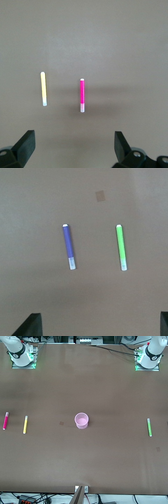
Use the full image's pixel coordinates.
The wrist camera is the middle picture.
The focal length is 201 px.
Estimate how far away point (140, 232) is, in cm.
57.8
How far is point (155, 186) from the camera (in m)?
0.567
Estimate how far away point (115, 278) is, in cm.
59.0
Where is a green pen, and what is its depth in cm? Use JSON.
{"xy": [122, 247], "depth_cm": 57.8}
